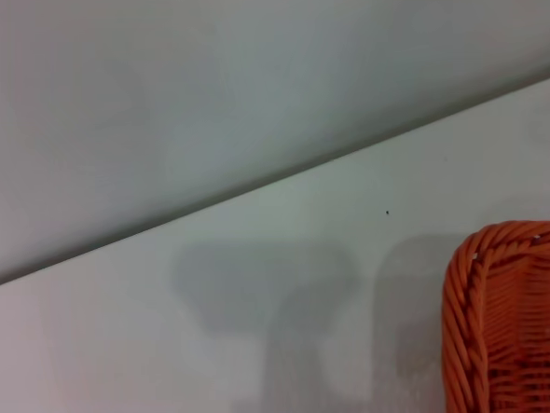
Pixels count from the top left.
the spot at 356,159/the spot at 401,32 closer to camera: spot at 401,32
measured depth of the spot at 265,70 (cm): 29.6
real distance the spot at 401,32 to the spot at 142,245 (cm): 19.4
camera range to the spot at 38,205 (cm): 32.0
